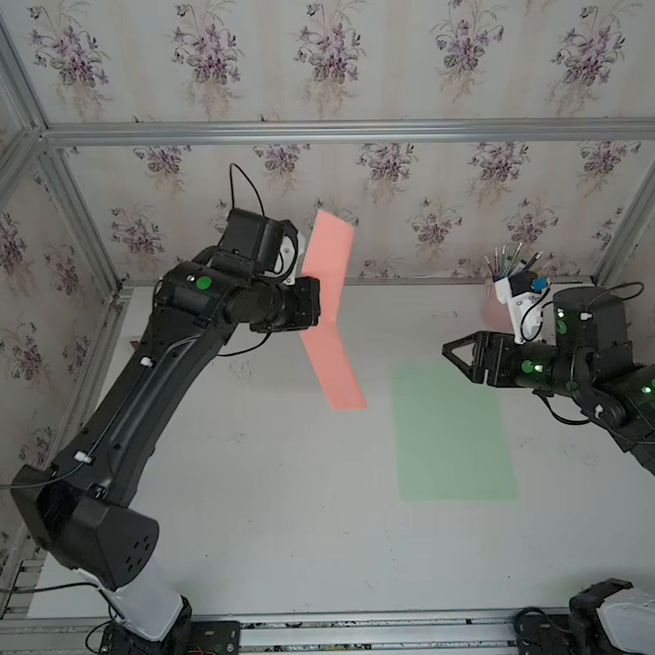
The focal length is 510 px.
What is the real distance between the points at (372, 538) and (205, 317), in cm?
53.9
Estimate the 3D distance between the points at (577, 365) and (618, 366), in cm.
4.3
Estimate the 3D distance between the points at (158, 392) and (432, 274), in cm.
91.1
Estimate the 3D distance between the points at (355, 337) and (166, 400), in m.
0.369
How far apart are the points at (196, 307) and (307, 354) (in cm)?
23.0
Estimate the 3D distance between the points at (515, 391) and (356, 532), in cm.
39.6
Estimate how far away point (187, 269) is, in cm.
52.3
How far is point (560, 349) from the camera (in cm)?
56.6
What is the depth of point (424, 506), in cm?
89.1
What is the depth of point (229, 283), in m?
0.512
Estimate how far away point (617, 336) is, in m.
0.528
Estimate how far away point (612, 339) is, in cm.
52.8
